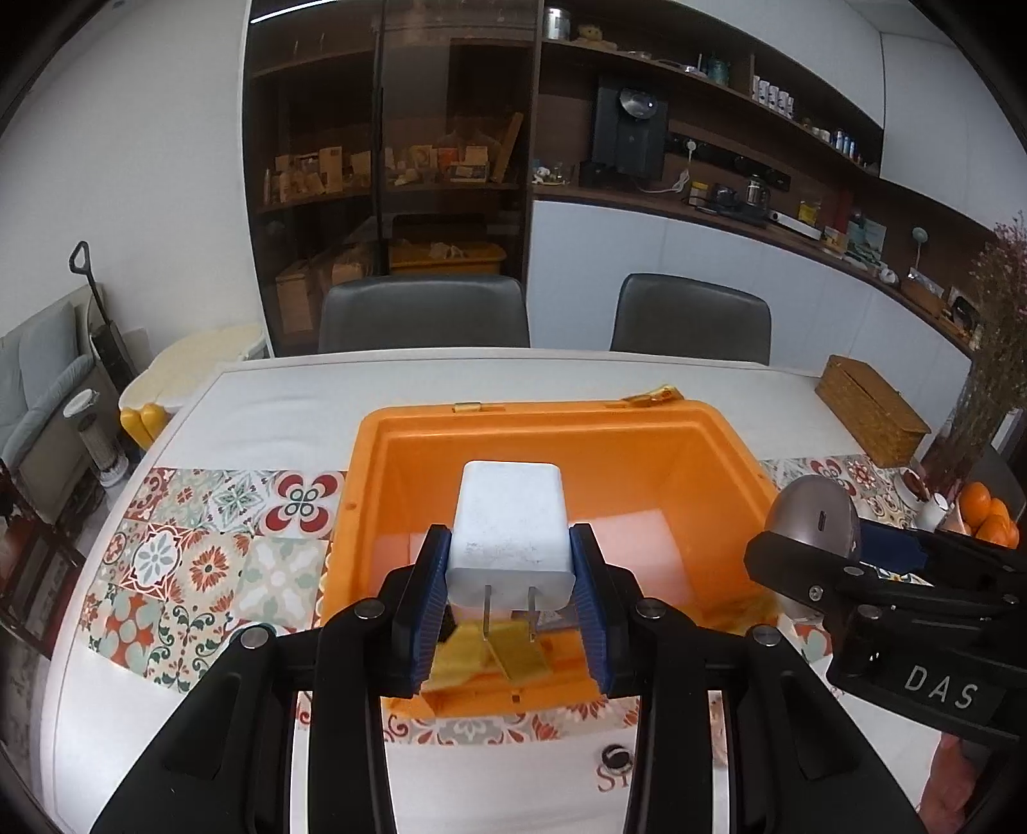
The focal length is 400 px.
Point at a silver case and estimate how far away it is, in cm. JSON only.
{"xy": [812, 520], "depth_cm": 11.1}
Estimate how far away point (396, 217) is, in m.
1.335
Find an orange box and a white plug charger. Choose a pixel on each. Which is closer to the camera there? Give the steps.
Orange box: at (546, 411), depth ≈ 29.8 cm
White plug charger: at (511, 514), depth ≈ 12.1 cm
Depths: 12.1 < 29.8
Closer to the camera: white plug charger
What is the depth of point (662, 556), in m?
0.349
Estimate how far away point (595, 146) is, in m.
1.064
